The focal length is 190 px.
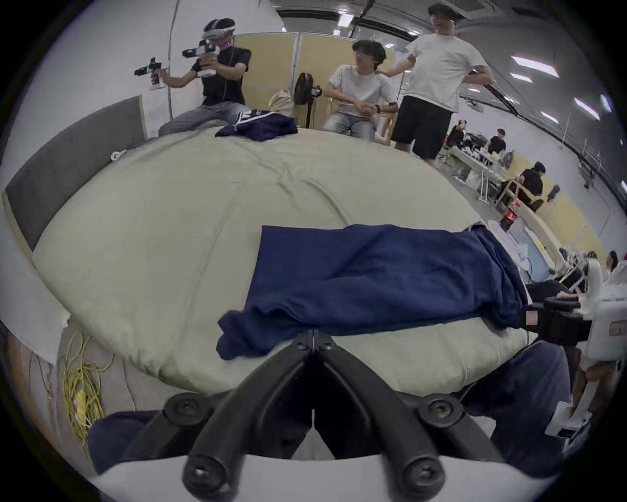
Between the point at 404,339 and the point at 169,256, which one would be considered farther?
the point at 169,256

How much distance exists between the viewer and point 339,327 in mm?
206

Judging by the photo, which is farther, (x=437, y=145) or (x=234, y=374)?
(x=437, y=145)

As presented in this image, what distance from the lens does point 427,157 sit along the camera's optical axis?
3.535 ft

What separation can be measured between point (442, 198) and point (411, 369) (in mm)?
623

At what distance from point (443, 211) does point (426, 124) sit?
0.940 m

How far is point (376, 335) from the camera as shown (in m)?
0.212

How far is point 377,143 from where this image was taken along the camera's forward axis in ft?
3.161

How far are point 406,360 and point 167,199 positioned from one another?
556 millimetres

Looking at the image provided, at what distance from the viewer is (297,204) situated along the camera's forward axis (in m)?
0.371

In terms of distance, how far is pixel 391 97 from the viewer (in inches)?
40.37

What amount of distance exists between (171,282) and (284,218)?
0.221 metres

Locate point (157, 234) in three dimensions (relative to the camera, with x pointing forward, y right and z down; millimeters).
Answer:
(268, -295, -33)

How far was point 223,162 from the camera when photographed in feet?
1.606

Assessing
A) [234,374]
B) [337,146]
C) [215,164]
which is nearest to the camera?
[234,374]

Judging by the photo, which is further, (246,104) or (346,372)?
(246,104)

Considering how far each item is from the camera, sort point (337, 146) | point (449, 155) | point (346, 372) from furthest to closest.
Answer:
1. point (449, 155)
2. point (337, 146)
3. point (346, 372)

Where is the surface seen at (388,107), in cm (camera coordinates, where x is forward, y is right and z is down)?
(107.8, 58.4, -112.9)

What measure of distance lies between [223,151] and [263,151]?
15.0 cm

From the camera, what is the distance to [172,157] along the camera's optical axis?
535mm

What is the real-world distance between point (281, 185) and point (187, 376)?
1.333 ft

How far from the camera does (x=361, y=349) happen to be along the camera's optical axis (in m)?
0.199

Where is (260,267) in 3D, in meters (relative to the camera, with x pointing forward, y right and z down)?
(0.248, -0.074, 0.021)
